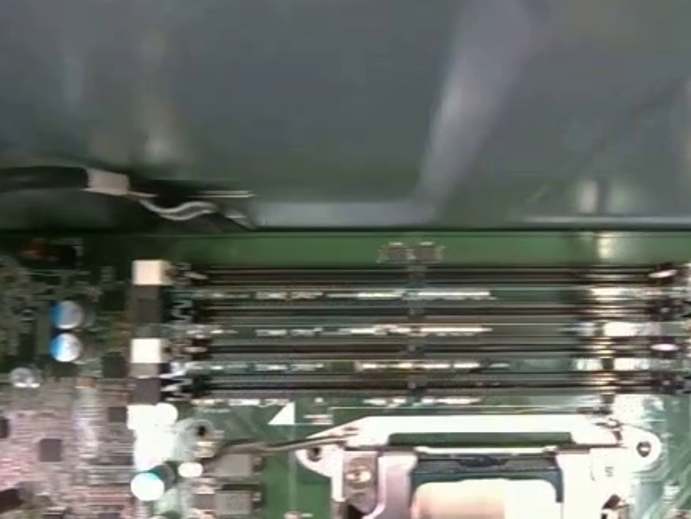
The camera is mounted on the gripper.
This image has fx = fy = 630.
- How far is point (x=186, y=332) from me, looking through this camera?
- About 172mm from the camera.
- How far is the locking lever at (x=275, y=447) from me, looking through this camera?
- About 175mm from the camera.
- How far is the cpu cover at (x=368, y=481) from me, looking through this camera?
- About 168mm from the camera.
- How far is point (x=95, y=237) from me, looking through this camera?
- About 185mm from the camera.
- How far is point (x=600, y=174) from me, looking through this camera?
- About 128mm from the camera.
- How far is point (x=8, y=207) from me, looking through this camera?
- About 152mm from the camera.
